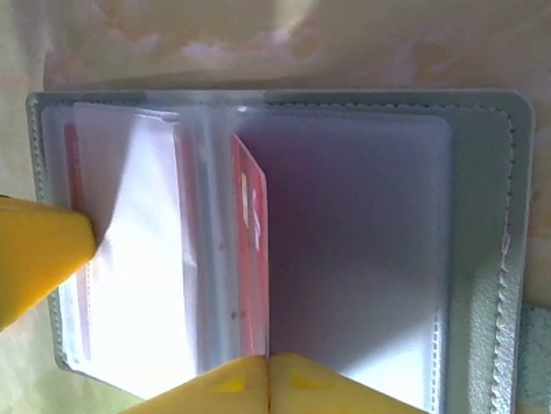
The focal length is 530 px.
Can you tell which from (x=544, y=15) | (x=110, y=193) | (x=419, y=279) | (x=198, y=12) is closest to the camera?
(x=544, y=15)

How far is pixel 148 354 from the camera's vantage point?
178 millimetres

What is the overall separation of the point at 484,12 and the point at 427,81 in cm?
1.6

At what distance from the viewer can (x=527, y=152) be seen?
98 millimetres

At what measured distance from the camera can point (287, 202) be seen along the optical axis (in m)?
0.127

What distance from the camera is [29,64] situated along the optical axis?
0.600ft

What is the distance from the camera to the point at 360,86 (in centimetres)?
11.5

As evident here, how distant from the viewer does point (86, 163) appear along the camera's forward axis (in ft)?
0.546

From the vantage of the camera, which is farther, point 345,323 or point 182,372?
point 182,372

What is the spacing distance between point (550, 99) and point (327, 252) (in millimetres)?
56

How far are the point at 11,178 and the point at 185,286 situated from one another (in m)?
0.102

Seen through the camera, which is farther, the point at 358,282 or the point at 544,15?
the point at 358,282

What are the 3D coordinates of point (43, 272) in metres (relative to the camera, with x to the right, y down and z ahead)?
(-0.067, 0.019, 0.153)

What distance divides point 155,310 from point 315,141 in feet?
0.271

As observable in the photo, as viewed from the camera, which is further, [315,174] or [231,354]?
[231,354]

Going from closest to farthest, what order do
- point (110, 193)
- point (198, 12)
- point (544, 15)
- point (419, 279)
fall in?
1. point (544, 15)
2. point (419, 279)
3. point (198, 12)
4. point (110, 193)

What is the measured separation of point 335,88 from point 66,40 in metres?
0.099

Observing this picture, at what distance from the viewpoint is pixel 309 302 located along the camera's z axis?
0.131 meters

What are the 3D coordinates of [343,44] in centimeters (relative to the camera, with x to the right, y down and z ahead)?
(1.5, -3.5, 11.4)

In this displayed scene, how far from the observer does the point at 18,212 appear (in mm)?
147

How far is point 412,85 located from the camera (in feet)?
0.356

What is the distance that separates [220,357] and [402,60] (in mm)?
94

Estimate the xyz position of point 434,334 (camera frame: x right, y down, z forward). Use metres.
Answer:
(0.033, 0.026, 0.114)
